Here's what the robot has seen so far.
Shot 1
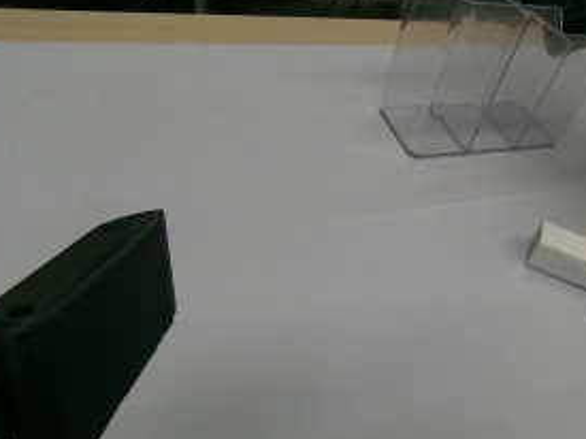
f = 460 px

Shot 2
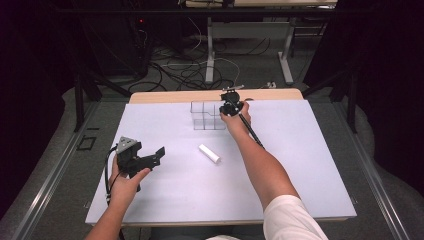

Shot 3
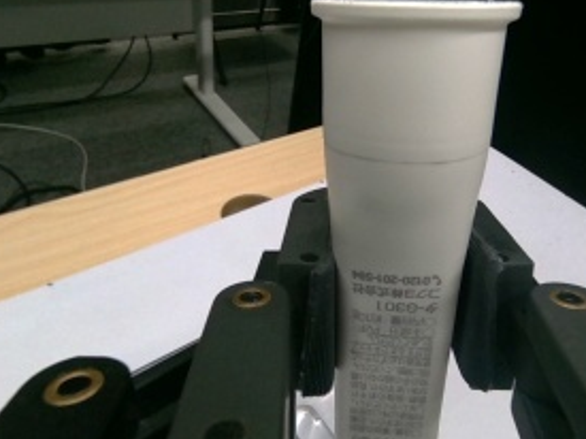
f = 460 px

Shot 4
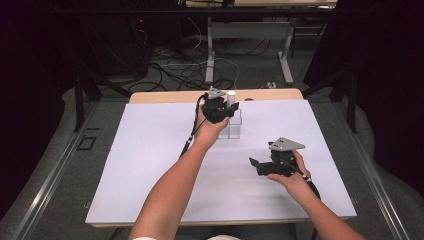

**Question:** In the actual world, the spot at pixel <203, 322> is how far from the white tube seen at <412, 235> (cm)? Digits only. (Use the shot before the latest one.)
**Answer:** 21.7

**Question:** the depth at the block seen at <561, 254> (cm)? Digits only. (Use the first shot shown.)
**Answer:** 22.6

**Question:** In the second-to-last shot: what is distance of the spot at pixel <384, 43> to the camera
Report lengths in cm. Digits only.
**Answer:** 6.5

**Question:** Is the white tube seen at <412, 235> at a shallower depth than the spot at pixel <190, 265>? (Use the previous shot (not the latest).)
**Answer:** yes

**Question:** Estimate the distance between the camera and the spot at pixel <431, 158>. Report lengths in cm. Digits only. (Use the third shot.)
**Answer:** 7.0

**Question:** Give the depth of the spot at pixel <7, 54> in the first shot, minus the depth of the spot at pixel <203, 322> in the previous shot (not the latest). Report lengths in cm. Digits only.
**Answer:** 5.4

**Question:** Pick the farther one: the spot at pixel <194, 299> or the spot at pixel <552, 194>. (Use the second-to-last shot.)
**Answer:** spot at pixel <552, 194>

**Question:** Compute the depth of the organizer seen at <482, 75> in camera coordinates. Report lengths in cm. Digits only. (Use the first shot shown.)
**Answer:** 26.0

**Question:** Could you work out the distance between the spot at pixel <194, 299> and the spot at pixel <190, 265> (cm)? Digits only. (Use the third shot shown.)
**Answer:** 2.8

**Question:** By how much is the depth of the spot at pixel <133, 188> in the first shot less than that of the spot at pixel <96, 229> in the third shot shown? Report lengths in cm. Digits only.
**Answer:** 10.0

